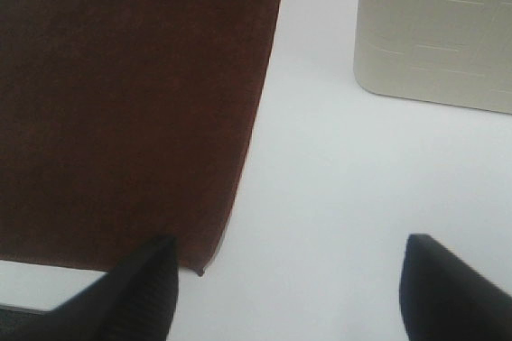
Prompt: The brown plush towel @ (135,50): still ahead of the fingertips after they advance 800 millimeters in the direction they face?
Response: No.

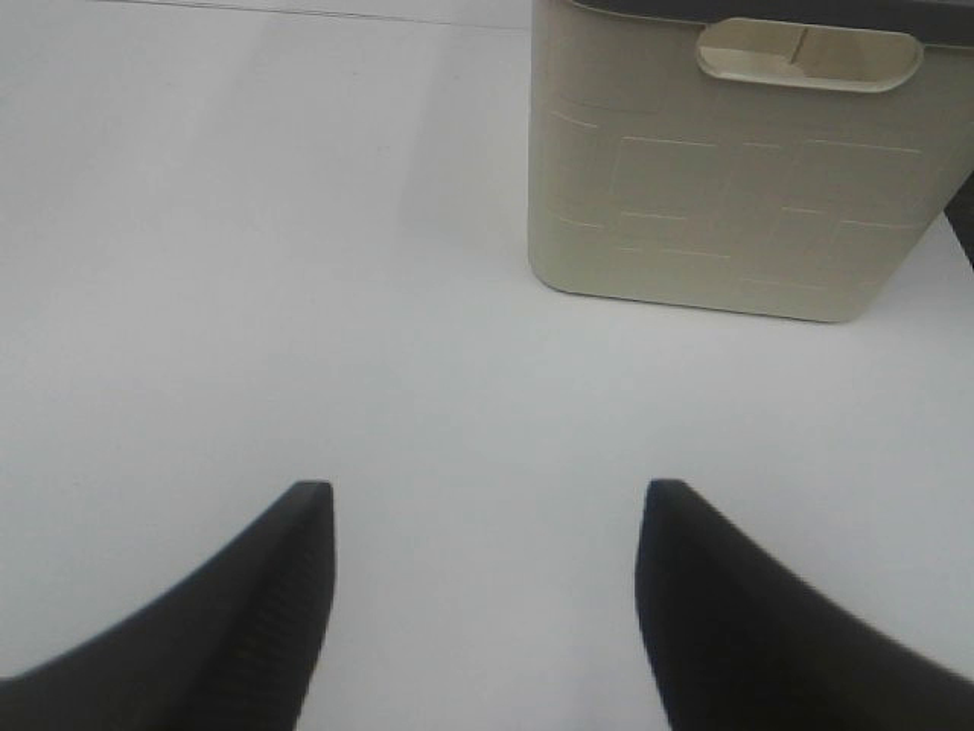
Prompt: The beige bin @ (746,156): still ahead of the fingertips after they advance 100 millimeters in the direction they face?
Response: Yes.

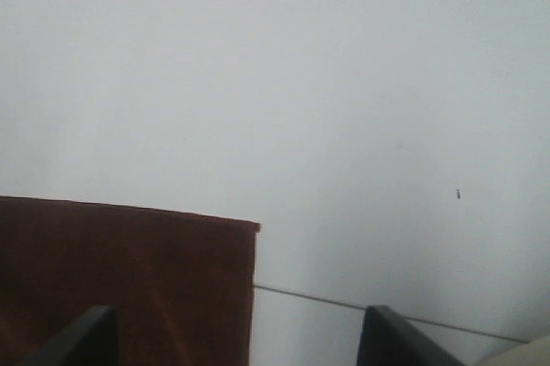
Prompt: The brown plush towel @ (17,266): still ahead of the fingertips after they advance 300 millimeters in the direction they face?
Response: No.

